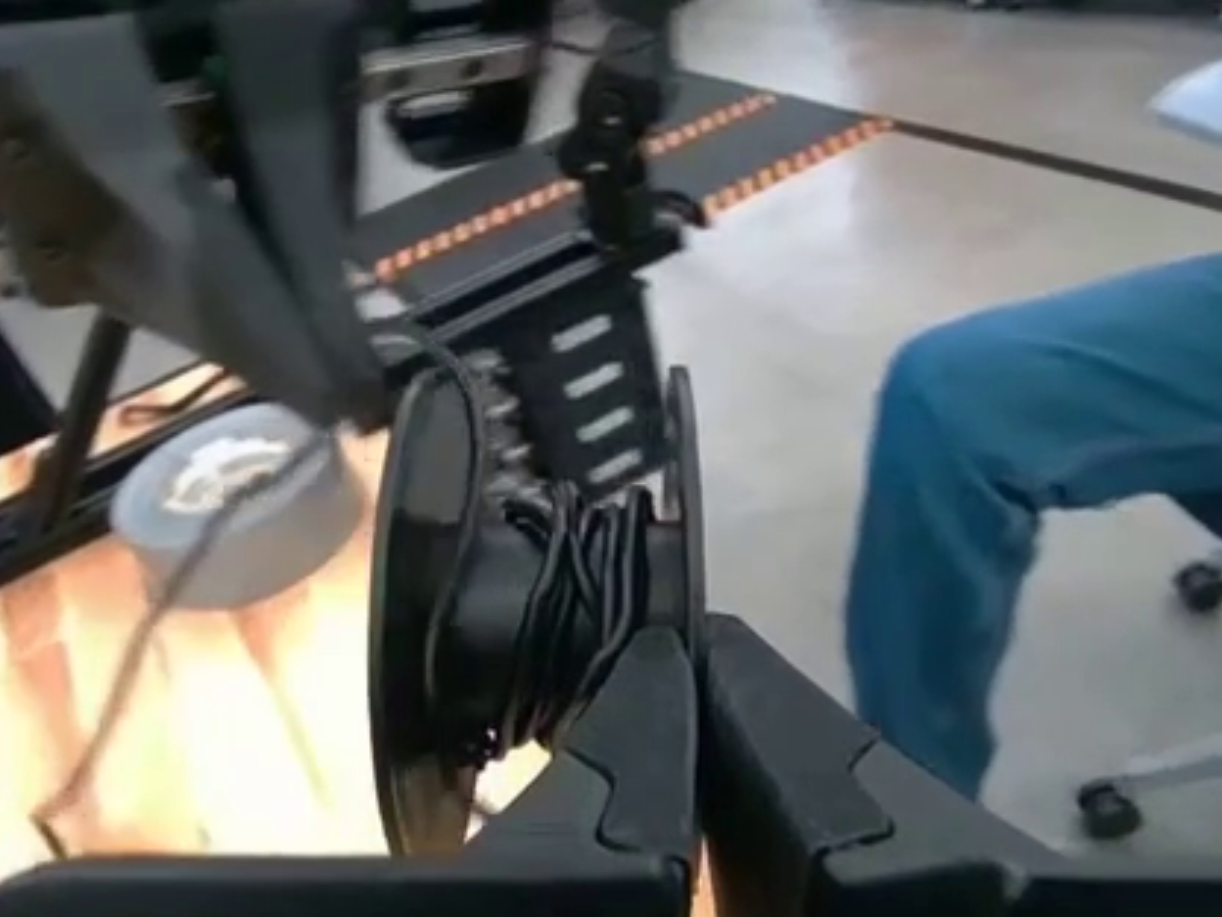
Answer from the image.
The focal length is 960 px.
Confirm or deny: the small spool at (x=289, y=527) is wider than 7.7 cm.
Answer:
Yes
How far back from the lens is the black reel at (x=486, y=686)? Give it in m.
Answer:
0.124 m
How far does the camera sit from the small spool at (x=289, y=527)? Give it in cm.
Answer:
53.4 cm
